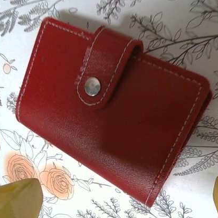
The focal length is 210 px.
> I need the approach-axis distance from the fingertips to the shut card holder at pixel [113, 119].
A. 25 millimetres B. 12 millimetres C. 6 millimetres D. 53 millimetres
A. 25 millimetres
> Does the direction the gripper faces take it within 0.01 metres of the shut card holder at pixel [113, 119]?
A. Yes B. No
B. No
